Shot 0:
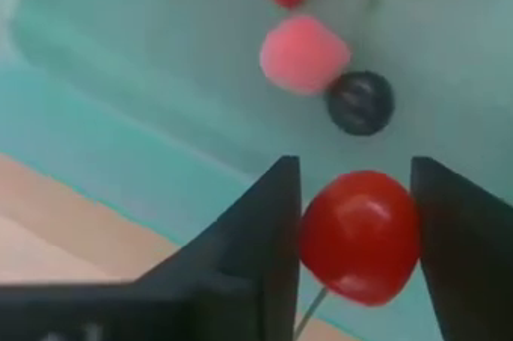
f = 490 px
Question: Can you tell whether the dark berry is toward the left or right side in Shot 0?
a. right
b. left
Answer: a.

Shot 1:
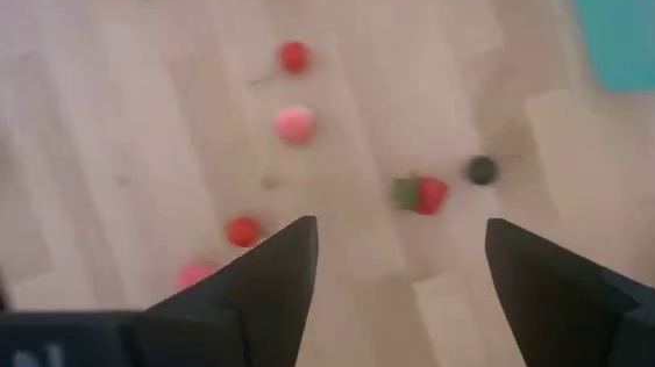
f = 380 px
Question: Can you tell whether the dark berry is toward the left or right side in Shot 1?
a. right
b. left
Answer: a.

